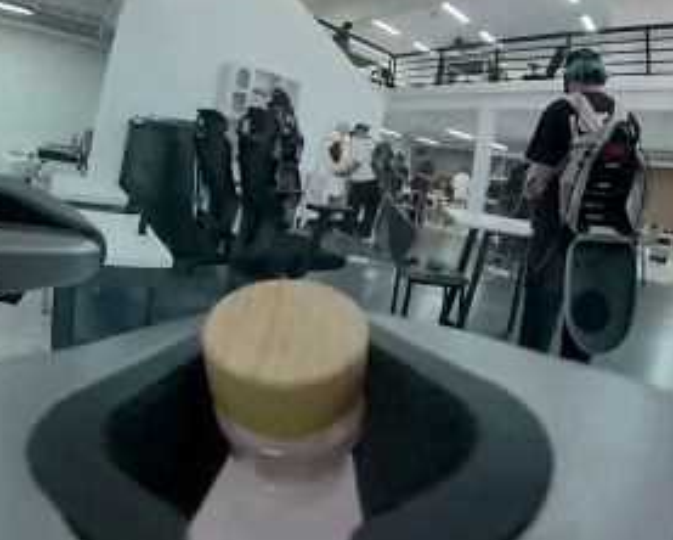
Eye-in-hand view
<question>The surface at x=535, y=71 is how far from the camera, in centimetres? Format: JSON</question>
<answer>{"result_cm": 542.0}</answer>
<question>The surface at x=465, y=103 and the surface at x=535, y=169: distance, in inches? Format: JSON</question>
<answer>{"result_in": 199.2}</answer>
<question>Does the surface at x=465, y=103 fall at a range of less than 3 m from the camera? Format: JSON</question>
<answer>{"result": false}</answer>
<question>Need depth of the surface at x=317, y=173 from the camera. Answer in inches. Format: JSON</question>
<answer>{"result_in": 174.6}</answer>
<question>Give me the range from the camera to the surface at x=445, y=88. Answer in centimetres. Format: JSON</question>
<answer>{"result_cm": 587.1}</answer>
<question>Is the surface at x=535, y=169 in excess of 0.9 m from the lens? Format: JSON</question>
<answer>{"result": true}</answer>
